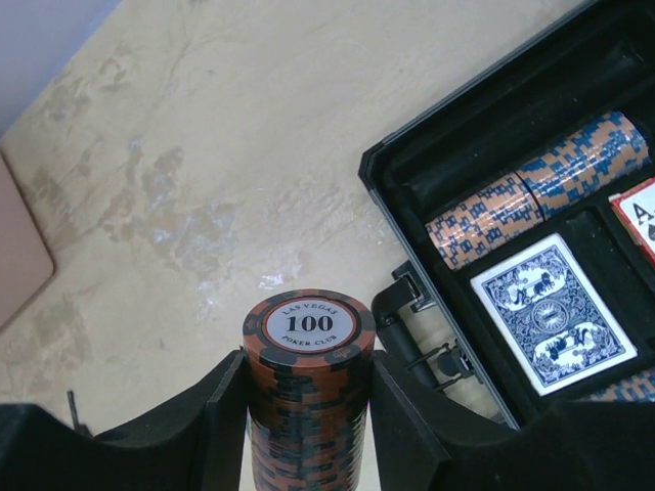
Question: I'd like the distance from the camera to pixel x=60, y=229. Use a full sentence.
Answer: Pixel x=60, y=229 appears at a camera distance of 49.2 centimetres.

Question: Is pixel x=339, y=79 nearer the camera than pixel x=116, y=356, or is it the reverse? Use a full sentence.
Answer: When pixel x=339, y=79 and pixel x=116, y=356 are compared by distance to the camera, the closer is pixel x=339, y=79.

Question: Q: distance between pixel x=518, y=399 and pixel x=116, y=356? Use a full sentence.
Answer: The straight-line distance between pixel x=518, y=399 and pixel x=116, y=356 is 38.7 centimetres.

